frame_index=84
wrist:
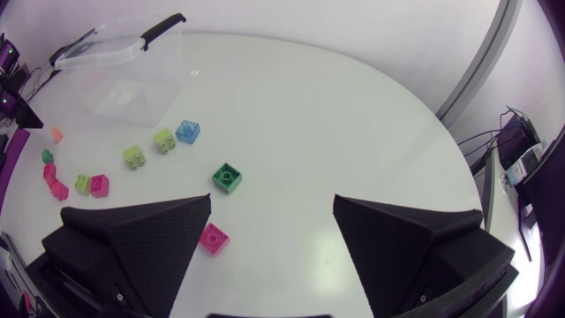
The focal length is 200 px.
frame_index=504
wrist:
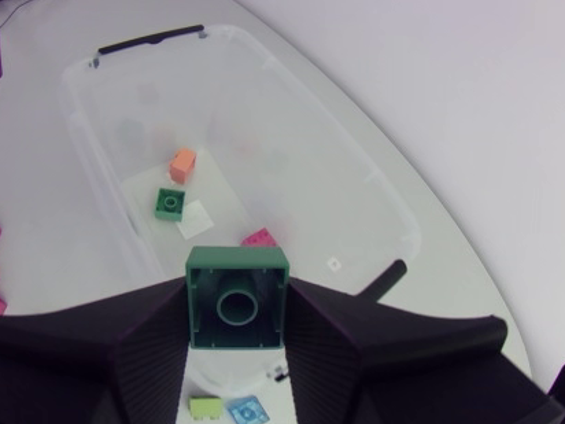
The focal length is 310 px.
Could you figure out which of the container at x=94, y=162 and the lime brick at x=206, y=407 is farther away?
Measured from the camera, the farther of the container at x=94, y=162 and the lime brick at x=206, y=407 is the lime brick.
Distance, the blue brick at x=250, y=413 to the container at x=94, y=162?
The segment joining the blue brick at x=250, y=413 and the container at x=94, y=162 has a length of 26.8 cm.
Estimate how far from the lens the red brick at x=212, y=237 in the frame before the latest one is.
From where the picture was taken, the red brick at x=212, y=237 in the frame before the latest one is about 23.0 cm away.
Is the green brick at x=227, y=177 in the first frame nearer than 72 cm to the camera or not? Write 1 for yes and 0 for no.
1
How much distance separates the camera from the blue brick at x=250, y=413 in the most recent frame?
The z-distance from the camera to the blue brick at x=250, y=413 in the most recent frame is 26.5 cm.
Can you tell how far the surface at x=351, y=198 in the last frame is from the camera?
The estimated depth of the surface at x=351, y=198 in the last frame from the camera is 26.1 cm.
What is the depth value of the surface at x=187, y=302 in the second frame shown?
Seen from the camera, the surface at x=187, y=302 in the second frame shown lies at a depth of 8.9 cm.
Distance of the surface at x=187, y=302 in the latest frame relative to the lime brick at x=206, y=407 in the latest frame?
The lime brick at x=206, y=407 in the latest frame and the surface at x=187, y=302 in the latest frame sit about 22.6 cm from each other.
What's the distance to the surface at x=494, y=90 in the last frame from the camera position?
The depth of the surface at x=494, y=90 in the last frame is 36.2 cm.
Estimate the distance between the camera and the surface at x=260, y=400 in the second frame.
The depth at the surface at x=260, y=400 in the second frame is 29.2 cm.
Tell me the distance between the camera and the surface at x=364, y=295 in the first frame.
From the look of it, the surface at x=364, y=295 in the first frame is 21.0 cm from the camera.
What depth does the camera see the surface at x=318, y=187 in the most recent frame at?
The distance between the lens and the surface at x=318, y=187 in the most recent frame is 28.4 cm.
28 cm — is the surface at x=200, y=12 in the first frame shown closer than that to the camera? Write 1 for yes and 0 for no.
0
